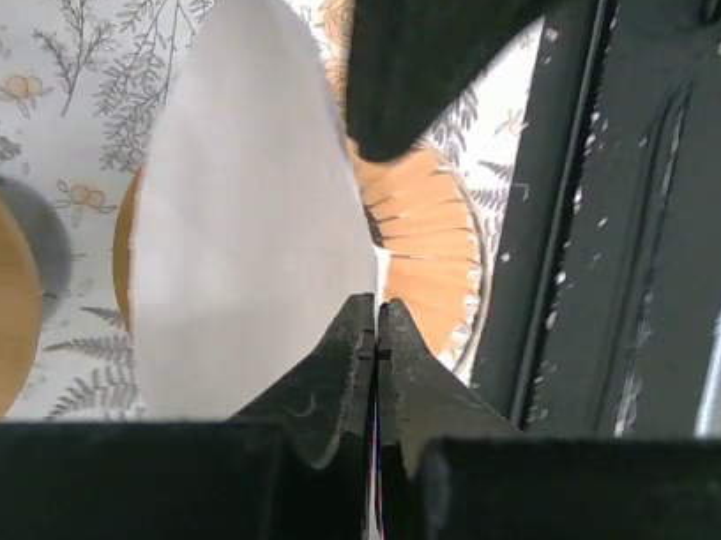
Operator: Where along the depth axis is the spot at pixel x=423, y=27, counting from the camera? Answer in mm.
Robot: ~92 mm.
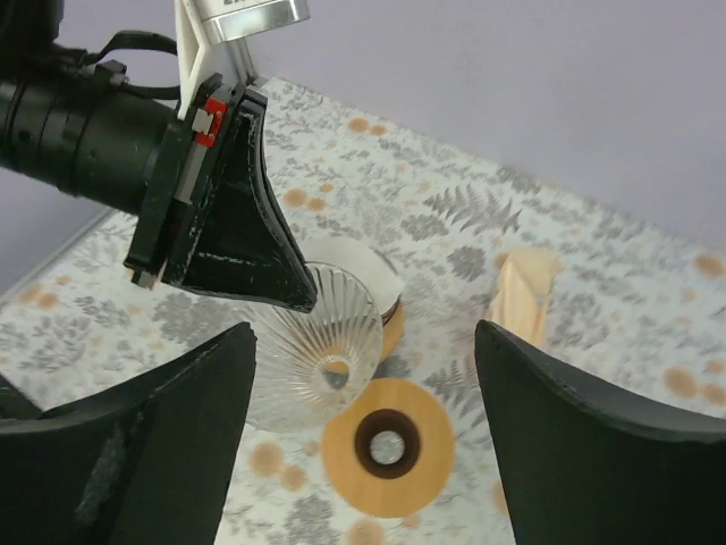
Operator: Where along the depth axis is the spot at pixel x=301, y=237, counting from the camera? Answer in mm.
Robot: ~703 mm.
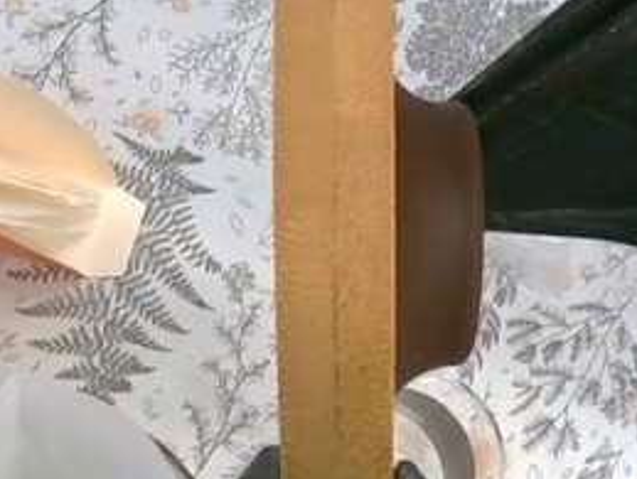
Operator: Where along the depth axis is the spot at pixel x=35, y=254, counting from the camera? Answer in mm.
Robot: ~468 mm.
